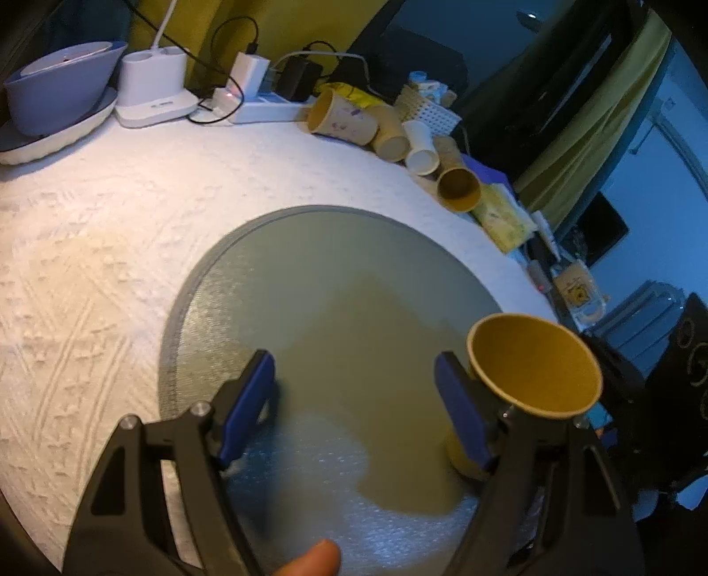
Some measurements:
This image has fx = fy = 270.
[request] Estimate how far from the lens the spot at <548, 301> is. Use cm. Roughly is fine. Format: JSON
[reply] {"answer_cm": 38}
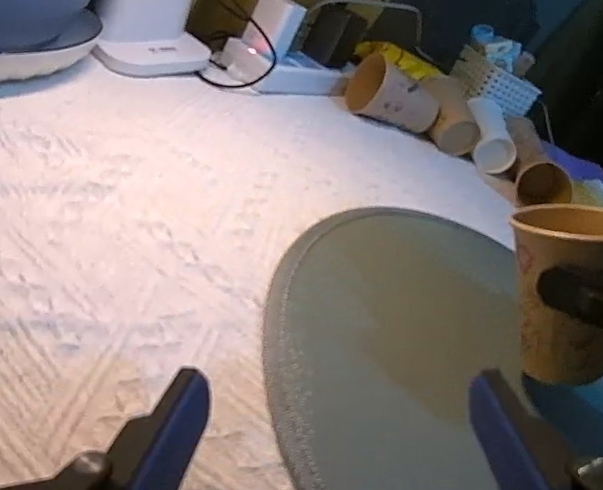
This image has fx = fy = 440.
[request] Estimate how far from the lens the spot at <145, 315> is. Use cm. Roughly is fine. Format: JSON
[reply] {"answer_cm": 16}
